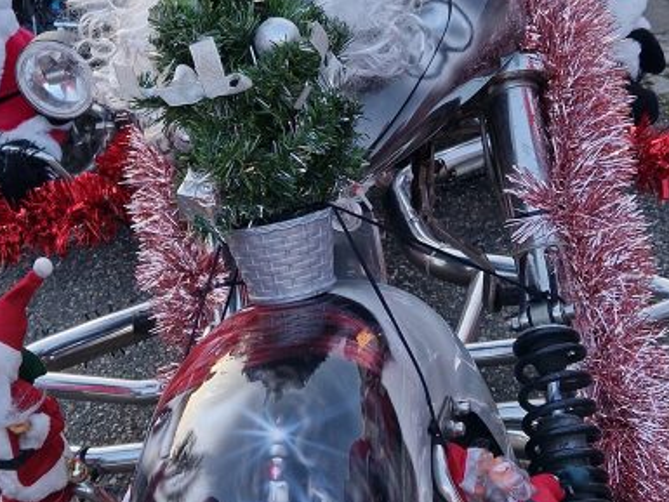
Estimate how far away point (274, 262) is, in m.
1.23
